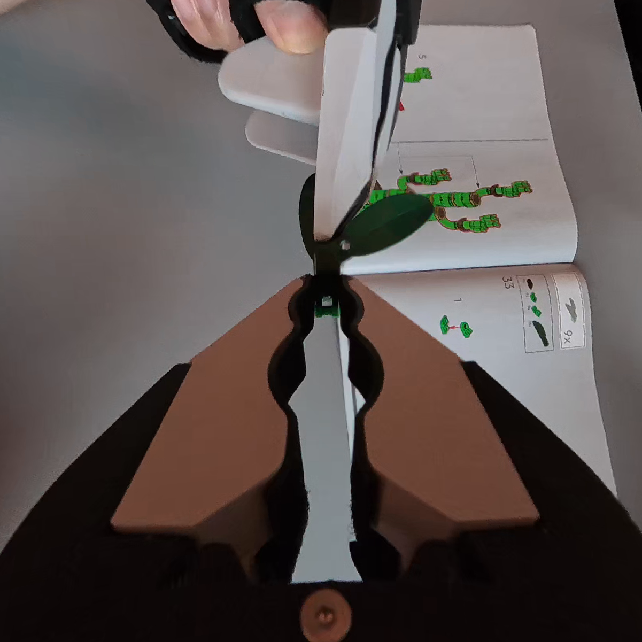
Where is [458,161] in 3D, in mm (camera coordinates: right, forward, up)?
(102, 311, 117)

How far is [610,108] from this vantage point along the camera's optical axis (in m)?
0.331

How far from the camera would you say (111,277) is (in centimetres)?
28.2

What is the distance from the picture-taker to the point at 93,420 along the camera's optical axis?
0.267 meters

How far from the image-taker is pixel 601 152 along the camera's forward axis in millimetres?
323

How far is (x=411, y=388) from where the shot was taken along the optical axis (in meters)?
0.088

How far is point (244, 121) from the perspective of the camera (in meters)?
0.306

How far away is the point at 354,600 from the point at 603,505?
0.042 meters

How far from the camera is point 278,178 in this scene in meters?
0.301

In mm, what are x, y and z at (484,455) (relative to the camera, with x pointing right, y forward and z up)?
(28, 74, -23)

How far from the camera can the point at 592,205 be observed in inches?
12.43

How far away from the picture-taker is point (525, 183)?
30.7 cm

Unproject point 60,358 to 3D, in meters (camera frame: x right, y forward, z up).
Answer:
(-0.160, 0.271, -0.023)
